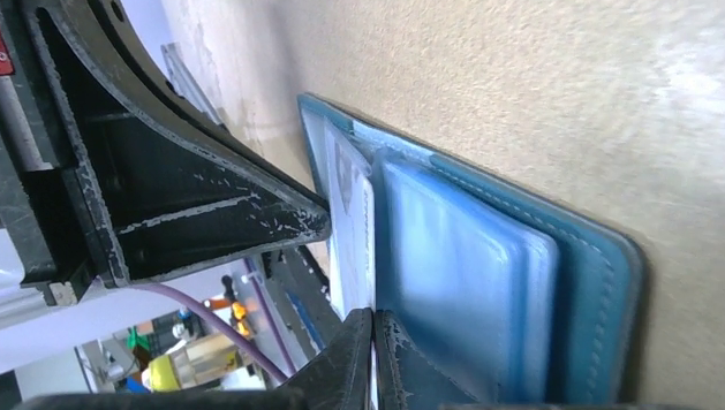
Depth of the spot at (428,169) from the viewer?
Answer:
around 13 centimetres
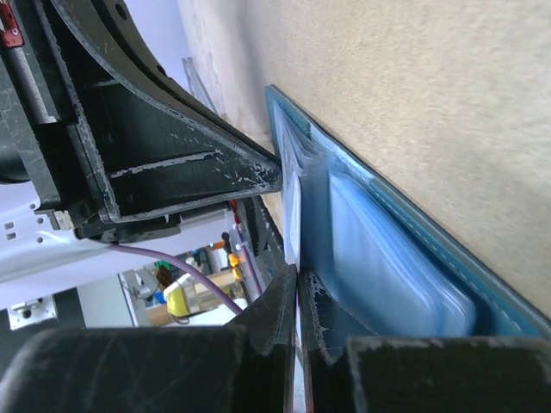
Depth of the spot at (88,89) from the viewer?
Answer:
around 17 centimetres
